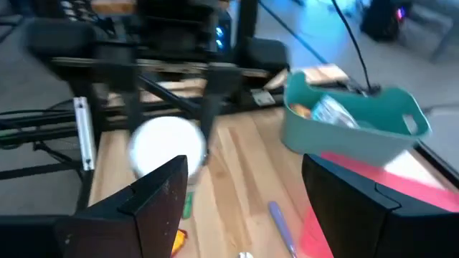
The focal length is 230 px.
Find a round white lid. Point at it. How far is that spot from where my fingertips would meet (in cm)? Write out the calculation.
Where the fingertips would meet: at (251, 167), depth: about 10.9 cm
Round white lid: at (168, 137), depth: about 15.1 cm
Ahead = object depth - fingertip depth = 15.1 - 10.9 = 4.2 cm
Right of the fingertips: about -5.0 cm
Down from the fingertips: about -1.2 cm
Distance = sqrt(ahead^2 + right^2 + down^2) = sqrt(4.2^2 + (-5.0)^2 + (-1.2)^2) = 6.6 cm
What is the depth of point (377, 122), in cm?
58.0
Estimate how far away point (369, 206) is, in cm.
6.4
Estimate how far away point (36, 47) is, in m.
0.143
